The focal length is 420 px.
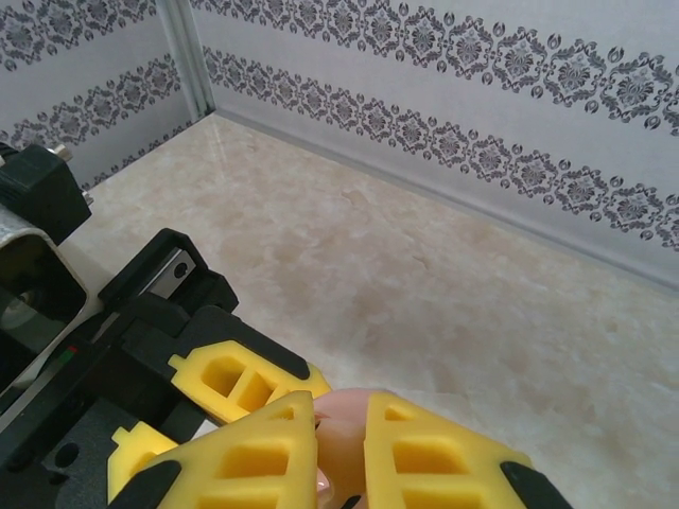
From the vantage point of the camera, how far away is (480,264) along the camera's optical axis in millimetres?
537

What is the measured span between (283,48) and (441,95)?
0.270 meters

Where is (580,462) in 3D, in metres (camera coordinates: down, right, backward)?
(0.188, 0.222, -0.380)

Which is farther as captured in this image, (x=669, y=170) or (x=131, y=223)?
(x=131, y=223)

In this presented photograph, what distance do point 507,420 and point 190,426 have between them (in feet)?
1.131

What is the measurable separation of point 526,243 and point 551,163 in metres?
0.106

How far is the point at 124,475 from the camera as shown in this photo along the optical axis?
102 millimetres

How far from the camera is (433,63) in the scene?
0.526 m

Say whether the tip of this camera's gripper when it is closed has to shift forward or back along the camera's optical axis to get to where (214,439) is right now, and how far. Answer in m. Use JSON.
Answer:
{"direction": "back", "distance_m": 0.023}

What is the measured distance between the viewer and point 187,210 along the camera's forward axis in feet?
2.035

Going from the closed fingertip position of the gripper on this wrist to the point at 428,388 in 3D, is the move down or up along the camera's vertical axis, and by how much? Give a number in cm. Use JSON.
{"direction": "down", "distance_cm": 9.9}

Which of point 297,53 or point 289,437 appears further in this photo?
point 297,53

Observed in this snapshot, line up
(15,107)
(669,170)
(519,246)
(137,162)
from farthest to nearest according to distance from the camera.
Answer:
(137,162)
(15,107)
(519,246)
(669,170)

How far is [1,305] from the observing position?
0.077 m

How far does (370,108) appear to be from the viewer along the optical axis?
62.8 cm

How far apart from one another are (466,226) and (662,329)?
0.254m

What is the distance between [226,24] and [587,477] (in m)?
0.784

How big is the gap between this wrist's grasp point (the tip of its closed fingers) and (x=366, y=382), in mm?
358

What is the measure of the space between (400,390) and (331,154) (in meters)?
0.432

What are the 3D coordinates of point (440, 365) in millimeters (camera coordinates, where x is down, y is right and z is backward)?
(114, 109, -448)

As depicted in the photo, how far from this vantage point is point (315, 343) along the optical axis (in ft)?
1.541

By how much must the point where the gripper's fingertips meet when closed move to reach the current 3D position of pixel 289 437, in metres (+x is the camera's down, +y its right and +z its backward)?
(-0.005, -0.009, 0.022)

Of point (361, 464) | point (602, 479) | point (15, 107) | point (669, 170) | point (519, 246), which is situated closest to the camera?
point (361, 464)

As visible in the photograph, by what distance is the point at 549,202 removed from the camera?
0.554 meters

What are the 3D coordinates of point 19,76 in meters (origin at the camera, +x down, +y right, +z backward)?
(-0.255, -0.449, -0.579)

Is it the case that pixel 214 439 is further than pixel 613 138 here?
No

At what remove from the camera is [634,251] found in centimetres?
52.7
